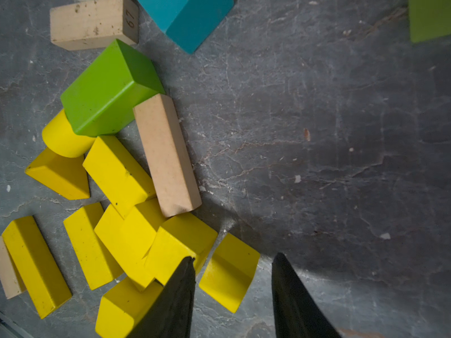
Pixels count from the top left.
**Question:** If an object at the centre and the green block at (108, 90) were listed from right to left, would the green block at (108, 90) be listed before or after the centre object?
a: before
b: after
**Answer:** b: after

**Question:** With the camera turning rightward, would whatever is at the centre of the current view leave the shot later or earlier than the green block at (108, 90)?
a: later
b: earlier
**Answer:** a: later

